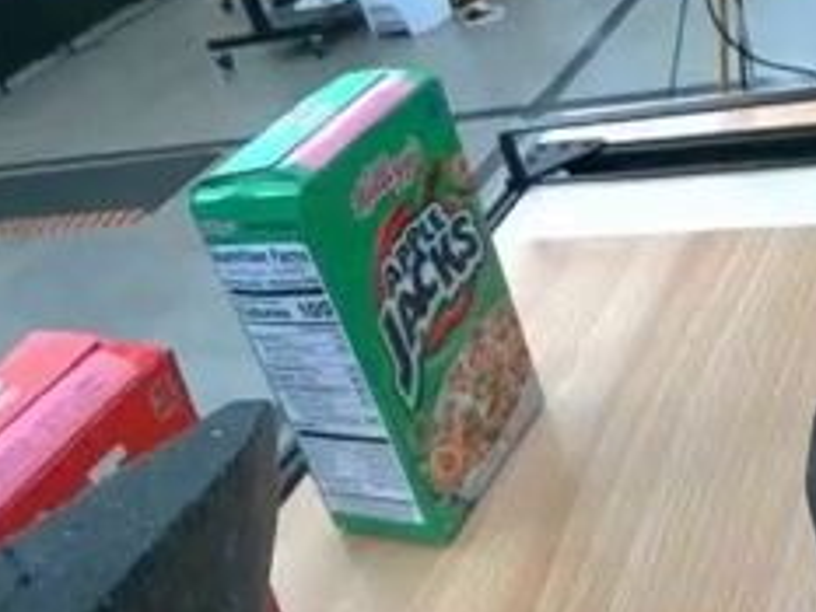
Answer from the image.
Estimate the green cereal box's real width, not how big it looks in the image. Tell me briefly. Close to 8.0 cm.
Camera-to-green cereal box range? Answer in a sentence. I'd say 29.5 cm.
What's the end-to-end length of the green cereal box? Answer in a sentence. It measures roughly 12.8 cm.
